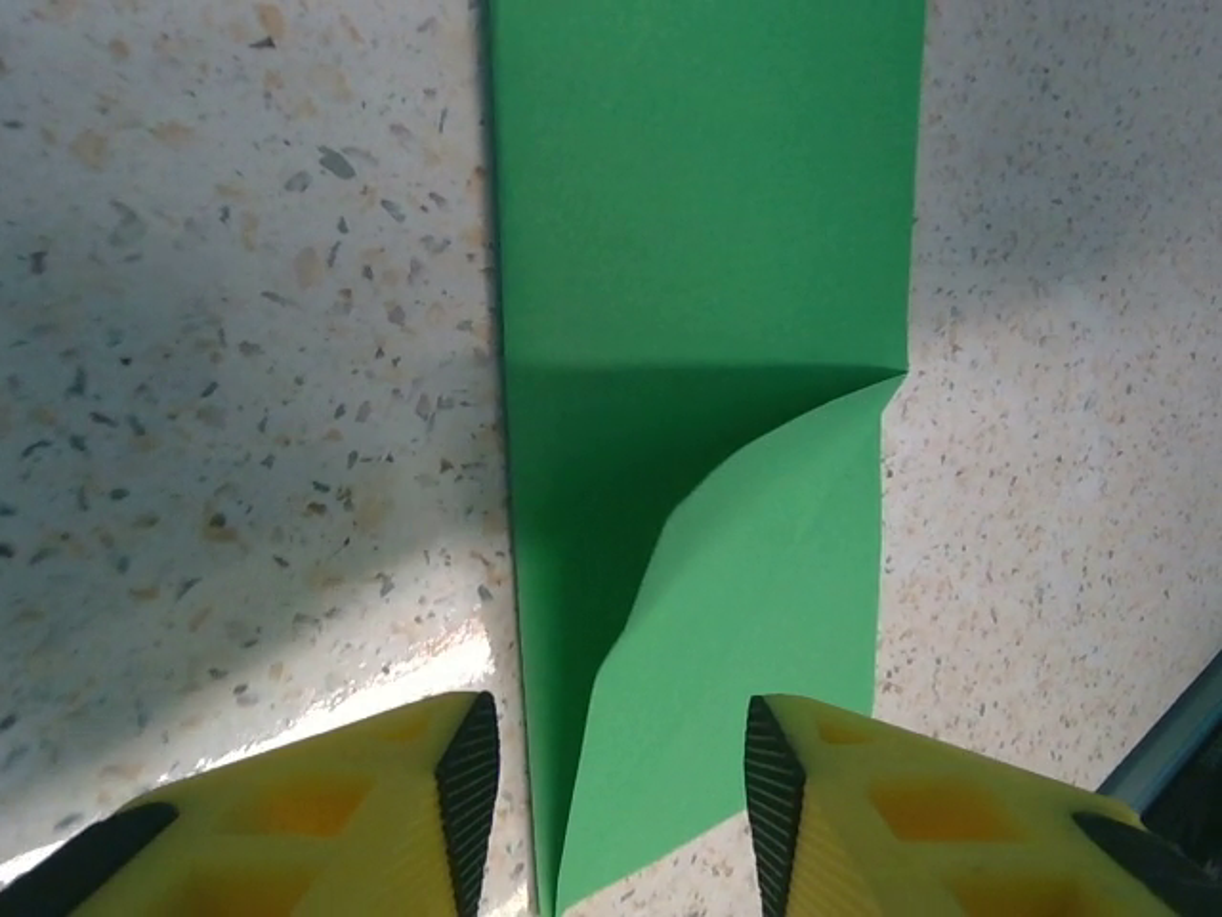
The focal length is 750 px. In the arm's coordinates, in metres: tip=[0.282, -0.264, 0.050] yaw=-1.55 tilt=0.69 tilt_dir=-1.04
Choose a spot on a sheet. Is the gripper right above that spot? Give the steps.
Sheet: at (707, 230)
Spot straight below the gripper: (485, 631)
Error right in the picture ≈ 0.045 m
Error up in the picture ≈ 0.068 m
Picture right, in the arm's axes = (cos(yaw), sin(yaw)) = (cos(-1.55), sin(-1.55)) = (0.021, -1.000)
Picture up, in the arm's axes = (-sin(yaw), cos(yaw)) = (1.000, 0.021)
Move = error right * picture right + error up * picture up = 0.045 * (0.021, -1.000) + 0.068 * (1.000, 0.021) = (0.069, -0.044) m
New position = tip + move = (0.282, -0.264) + (0.069, -0.044) = (0.351, -0.308) m
Distance to move = sqrt(0.069^2 + (-0.044)^2) = 0.082 m
Lined up (within 0.02 m)? 0.082 >= 0.02, so no
